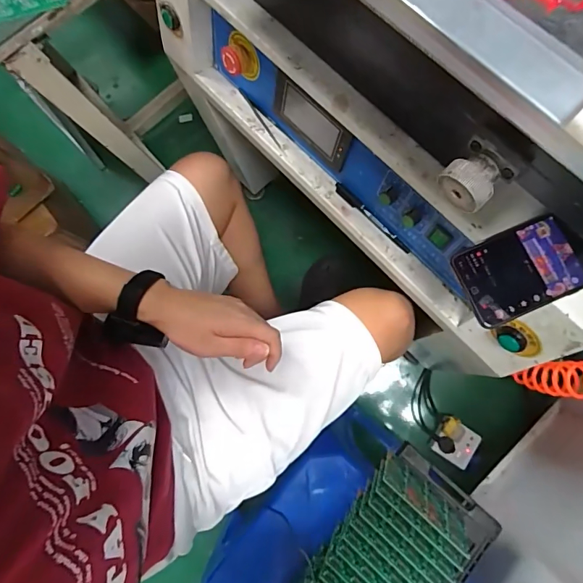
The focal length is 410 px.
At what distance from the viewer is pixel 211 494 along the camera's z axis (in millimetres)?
541

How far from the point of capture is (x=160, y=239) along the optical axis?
68.0 cm

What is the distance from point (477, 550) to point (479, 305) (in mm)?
385

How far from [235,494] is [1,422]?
37.0cm

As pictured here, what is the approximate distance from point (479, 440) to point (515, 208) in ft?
2.541

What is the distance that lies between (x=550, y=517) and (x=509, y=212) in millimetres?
617

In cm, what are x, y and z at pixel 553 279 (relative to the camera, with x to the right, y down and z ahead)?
(24.9, -1.2, 37.3)

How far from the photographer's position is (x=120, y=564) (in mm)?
285

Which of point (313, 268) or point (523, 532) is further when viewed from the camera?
point (313, 268)

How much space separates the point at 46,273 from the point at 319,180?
348 millimetres

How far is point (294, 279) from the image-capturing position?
111.3 cm

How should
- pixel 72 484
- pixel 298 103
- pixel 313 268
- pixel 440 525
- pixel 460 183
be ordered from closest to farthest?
pixel 460 183 → pixel 72 484 → pixel 440 525 → pixel 298 103 → pixel 313 268

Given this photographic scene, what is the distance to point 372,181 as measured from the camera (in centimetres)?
52.1

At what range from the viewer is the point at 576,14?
20.5 cm

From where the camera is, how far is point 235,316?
0.454 metres

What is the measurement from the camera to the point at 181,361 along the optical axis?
558mm

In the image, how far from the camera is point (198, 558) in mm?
1091

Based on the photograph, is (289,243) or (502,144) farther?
(289,243)

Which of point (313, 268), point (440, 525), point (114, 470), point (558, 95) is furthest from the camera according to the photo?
point (313, 268)

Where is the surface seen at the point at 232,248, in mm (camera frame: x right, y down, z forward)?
(-110, -86, 801)

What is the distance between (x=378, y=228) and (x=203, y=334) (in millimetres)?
271

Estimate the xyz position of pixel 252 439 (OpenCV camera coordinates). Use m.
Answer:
(-0.047, 0.182, 0.543)

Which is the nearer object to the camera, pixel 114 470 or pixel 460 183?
pixel 460 183
